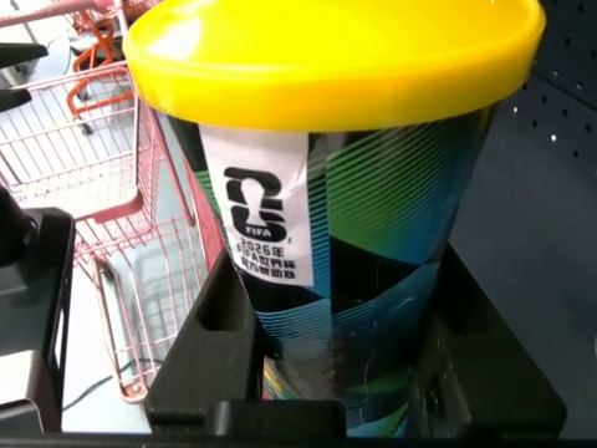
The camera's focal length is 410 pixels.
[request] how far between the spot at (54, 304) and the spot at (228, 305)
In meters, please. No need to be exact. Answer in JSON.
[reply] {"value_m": 0.44}
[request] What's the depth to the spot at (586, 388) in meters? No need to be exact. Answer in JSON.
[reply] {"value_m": 0.22}
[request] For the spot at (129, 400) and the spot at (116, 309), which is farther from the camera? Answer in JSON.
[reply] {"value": "spot at (116, 309)"}
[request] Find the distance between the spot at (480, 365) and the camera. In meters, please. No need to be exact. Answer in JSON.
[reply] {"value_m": 0.07}
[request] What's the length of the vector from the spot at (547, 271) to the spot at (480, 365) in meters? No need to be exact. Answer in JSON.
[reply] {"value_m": 0.25}
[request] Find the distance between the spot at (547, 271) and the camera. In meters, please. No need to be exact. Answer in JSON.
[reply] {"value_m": 0.28}
